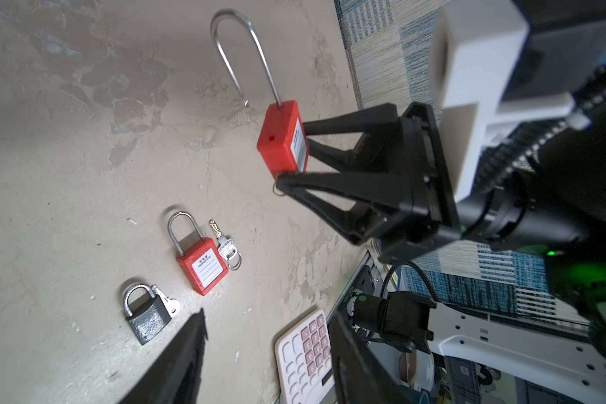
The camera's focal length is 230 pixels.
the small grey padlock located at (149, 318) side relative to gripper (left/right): left
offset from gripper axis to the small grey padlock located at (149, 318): left by 11.1 centimeters and down by 10.9 centimeters
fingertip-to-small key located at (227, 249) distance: 20.8 centimeters
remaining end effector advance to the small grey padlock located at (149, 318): 8.7 centimeters
